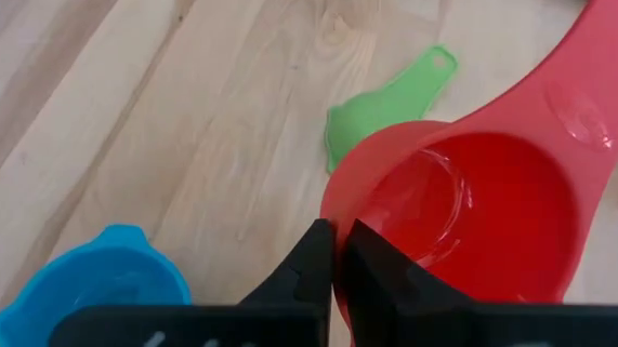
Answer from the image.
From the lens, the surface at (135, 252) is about 15.3 cm away.
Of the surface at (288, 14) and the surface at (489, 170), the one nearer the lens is the surface at (489, 170).
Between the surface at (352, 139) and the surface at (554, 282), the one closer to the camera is the surface at (554, 282).
